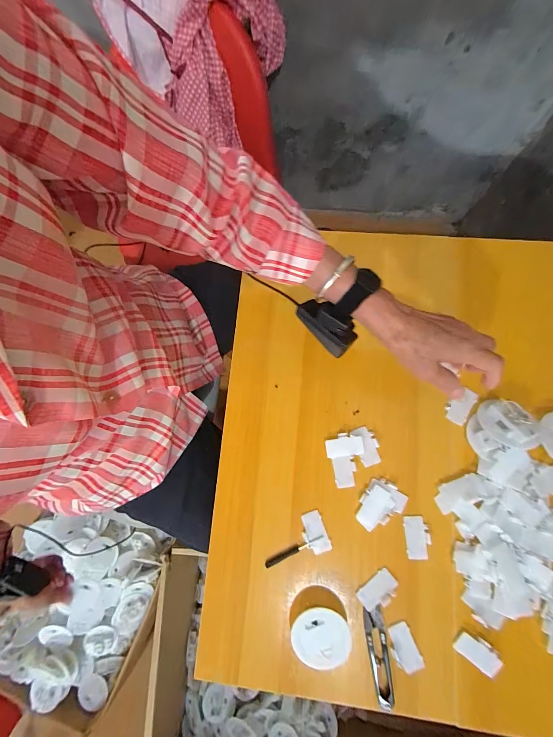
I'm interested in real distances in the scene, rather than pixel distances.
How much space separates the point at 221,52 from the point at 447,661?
36.22 inches

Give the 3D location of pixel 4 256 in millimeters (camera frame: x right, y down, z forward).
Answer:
(-149, -61, 155)

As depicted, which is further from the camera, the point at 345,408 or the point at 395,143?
the point at 395,143

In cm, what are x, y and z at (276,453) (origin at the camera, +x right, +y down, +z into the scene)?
(-0.2, 11.5, 39.5)

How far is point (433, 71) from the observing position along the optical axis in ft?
1.992

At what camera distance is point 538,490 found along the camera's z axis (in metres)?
0.357

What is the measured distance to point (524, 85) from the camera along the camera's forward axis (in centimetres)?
60.3

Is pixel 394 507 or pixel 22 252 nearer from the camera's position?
pixel 22 252

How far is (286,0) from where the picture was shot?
547mm

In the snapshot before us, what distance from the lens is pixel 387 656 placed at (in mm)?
334

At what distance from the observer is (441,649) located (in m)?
0.332

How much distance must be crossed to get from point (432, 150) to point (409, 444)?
2.596ft

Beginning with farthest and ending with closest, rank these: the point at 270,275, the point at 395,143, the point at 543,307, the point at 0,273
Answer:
the point at 395,143
the point at 543,307
the point at 270,275
the point at 0,273

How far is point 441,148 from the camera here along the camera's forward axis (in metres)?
0.764

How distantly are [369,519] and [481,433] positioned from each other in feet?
0.562

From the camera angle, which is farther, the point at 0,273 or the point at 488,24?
the point at 488,24

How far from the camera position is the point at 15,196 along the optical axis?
145mm

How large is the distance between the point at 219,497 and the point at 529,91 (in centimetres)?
96.5

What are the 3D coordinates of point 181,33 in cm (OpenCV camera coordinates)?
(-15.9, -55.5, 48.7)

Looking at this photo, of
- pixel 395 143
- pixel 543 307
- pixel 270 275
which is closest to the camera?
pixel 270 275

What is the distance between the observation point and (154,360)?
12.37 inches

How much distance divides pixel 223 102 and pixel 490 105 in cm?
56.7

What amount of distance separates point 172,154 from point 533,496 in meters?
0.507
